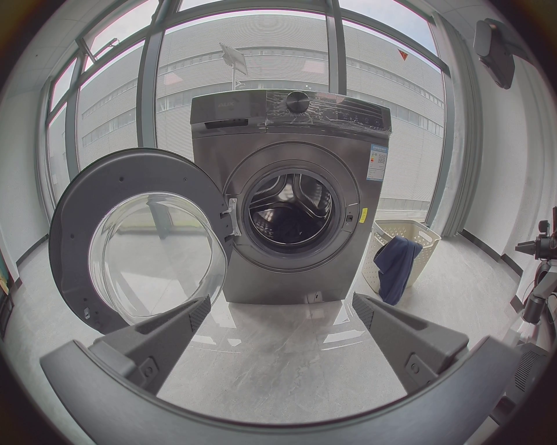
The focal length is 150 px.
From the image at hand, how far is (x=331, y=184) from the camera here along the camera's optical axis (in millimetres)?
431

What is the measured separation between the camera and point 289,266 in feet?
1.833

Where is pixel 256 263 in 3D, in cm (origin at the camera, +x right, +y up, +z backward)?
(-8.3, -15.4, -54.9)

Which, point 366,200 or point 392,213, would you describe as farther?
point 392,213

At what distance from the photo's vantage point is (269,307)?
0.661m

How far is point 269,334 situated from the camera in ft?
1.771

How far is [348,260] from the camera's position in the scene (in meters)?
0.551

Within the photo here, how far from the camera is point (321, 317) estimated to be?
60.9cm

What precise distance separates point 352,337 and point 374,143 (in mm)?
737

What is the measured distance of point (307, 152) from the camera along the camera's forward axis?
1.276 feet

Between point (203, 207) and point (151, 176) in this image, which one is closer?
point (151, 176)

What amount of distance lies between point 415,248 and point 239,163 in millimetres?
769

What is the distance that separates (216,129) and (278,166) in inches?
7.88

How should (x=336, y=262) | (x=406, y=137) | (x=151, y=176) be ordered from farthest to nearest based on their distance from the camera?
(x=406, y=137) → (x=336, y=262) → (x=151, y=176)

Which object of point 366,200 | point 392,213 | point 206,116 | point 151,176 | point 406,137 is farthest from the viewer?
point 392,213

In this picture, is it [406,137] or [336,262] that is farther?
[406,137]

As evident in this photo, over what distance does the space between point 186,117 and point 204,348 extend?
4.790 feet

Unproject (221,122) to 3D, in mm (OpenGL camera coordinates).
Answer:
(-149, 262, -339)

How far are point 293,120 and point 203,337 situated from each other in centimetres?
84.0

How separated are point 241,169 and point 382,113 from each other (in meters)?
0.448

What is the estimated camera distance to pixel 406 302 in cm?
61.0

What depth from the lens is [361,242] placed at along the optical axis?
516 millimetres

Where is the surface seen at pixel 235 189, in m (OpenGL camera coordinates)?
(-0.125, 0.098, -0.432)
